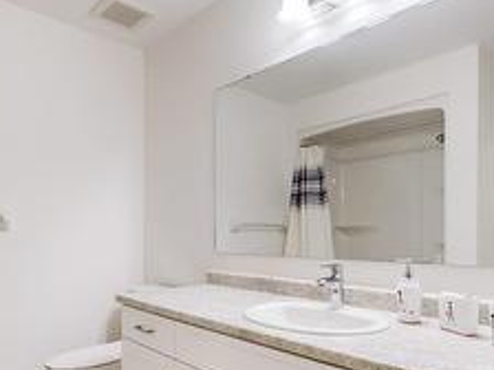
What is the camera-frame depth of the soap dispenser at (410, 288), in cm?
122.4
